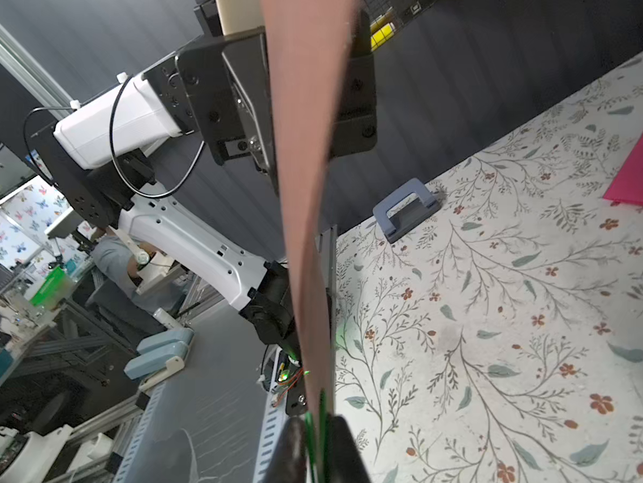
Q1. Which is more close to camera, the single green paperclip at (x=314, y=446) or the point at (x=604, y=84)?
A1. The single green paperclip at (x=314, y=446).

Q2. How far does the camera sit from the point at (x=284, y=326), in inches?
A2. 20.1 in.

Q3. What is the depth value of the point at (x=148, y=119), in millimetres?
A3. 357 mm.

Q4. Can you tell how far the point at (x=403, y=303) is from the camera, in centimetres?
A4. 52.6 cm.

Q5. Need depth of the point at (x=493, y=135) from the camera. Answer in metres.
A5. 0.698 m.

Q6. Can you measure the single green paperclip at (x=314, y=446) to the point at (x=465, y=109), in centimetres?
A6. 70.8 cm.

